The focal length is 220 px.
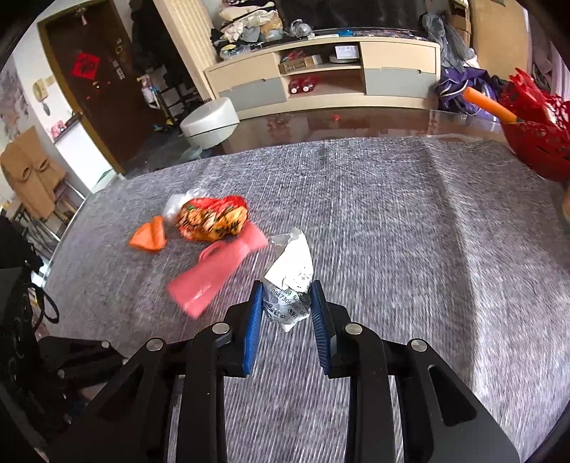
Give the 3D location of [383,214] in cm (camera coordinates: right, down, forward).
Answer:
(8.9, -1.8, 18.2)

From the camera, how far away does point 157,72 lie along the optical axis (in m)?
1.35

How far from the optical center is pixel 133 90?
1.45m

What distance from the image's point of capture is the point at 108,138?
4.364 ft

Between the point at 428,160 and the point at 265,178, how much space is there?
195mm

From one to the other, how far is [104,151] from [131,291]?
1827mm

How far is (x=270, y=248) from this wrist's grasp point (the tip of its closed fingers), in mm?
69

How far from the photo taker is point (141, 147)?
1.75m

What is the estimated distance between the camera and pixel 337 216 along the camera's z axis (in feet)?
0.64

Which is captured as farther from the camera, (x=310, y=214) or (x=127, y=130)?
(x=127, y=130)

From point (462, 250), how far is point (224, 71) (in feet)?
4.95

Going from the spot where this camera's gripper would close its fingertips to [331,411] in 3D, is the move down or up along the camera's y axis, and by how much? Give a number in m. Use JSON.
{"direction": "down", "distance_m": 0.076}

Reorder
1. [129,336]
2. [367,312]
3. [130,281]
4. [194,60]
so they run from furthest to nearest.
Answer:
[194,60] > [130,281] > [129,336] > [367,312]

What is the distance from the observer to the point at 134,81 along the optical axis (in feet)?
4.58

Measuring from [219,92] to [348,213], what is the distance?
4.825 feet

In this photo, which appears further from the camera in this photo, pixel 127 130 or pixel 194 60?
pixel 127 130

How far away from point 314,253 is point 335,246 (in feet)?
0.06

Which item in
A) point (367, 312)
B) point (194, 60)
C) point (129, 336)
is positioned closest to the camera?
point (367, 312)

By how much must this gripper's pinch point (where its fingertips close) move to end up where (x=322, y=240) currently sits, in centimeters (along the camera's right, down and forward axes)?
(3.1, -3.2, 5.4)

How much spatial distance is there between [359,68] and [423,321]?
4.516 ft

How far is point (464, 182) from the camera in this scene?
0.17 meters

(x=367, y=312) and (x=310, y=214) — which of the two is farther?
(x=310, y=214)

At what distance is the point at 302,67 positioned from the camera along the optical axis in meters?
1.07

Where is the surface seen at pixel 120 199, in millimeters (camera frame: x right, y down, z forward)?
(-342, -74, 359)

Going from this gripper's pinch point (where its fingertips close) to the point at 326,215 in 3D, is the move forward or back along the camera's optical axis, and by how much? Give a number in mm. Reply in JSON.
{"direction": "forward", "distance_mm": 69}

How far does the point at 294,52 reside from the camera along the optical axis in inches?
39.57

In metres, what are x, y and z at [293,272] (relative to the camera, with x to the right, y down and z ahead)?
(0.004, 0.019, 0.108)
